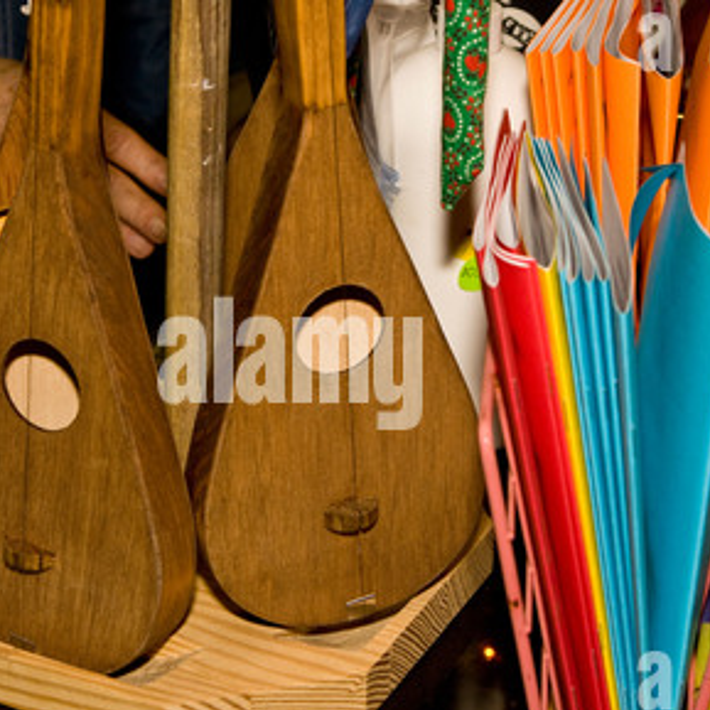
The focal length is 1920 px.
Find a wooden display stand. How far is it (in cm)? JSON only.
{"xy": [195, 662], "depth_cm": 108.2}
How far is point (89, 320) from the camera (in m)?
1.01
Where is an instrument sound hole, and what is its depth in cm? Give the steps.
Location: (42, 386)
Endpoints: (20, 342), (65, 428)
Apparent span = √((65 - 20)² + (428 - 342)²) = 97 px
Real span ≈ 5.3 cm
Distance = focal length · real span / apparent span = 1920 · 5.3 / 97 = 104.9 cm
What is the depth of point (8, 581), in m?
1.08
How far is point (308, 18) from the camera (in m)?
0.99
